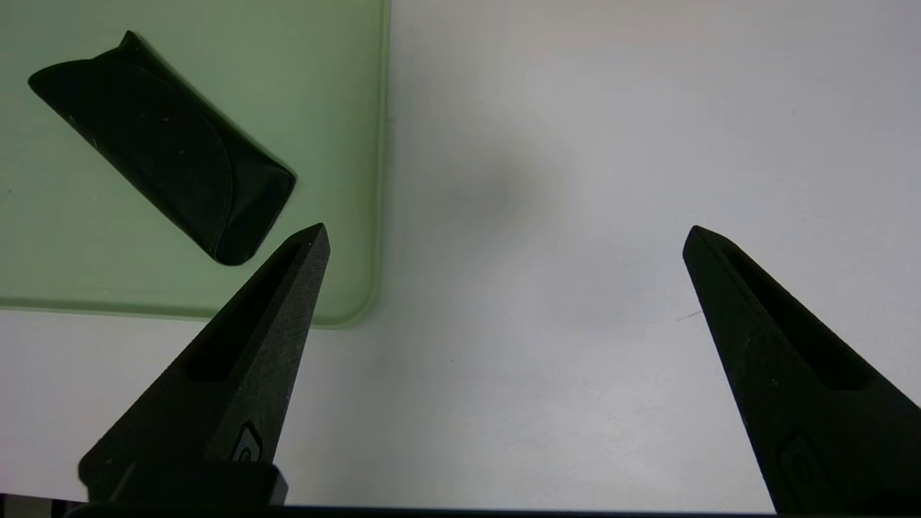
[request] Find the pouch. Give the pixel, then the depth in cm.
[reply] (165, 152), 29 cm
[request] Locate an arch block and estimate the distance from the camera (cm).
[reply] no arch block visible
